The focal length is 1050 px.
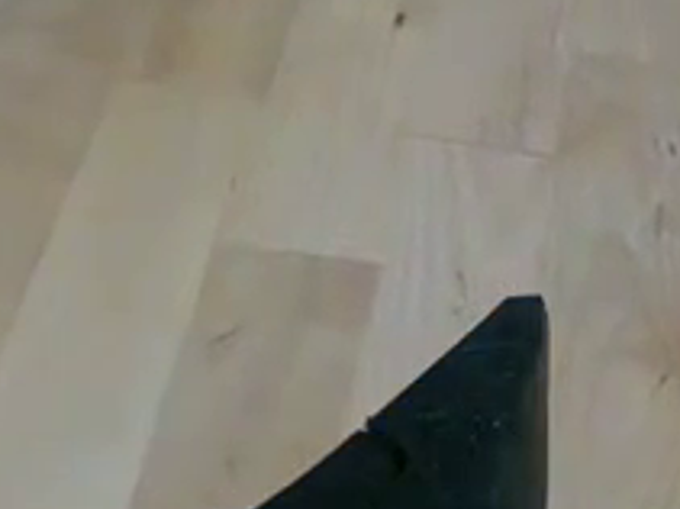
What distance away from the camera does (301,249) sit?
12.26 inches

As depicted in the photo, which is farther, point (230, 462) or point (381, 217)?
point (381, 217)

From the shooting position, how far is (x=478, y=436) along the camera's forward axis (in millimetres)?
75

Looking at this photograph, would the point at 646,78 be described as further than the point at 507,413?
Yes

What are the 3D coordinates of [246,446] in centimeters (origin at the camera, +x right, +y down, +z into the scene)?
(-2.2, 4.9, 28.5)

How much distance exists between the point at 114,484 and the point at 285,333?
2.21 inches

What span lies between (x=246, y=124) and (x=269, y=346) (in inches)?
2.97

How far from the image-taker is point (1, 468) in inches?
11.33

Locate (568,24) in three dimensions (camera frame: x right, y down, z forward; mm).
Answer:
(78, -79, 346)

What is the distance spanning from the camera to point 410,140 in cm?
32.7

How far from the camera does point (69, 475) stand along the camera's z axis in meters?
0.285

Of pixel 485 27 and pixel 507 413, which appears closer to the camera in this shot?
pixel 507 413

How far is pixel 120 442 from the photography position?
28.8 cm

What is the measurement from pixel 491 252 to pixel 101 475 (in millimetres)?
118

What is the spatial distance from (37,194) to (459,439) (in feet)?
0.889

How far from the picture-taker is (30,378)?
0.299m

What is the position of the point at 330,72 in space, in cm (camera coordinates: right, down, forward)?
(-0.2, -5.9, 34.2)

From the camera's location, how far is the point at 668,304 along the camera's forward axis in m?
0.293

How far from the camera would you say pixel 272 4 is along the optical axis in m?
0.357

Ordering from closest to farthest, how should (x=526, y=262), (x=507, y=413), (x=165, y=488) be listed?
(x=507, y=413) < (x=165, y=488) < (x=526, y=262)

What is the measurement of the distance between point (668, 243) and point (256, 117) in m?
0.133

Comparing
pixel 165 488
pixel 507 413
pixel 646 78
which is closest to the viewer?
pixel 507 413

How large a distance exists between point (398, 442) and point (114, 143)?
0.273 metres
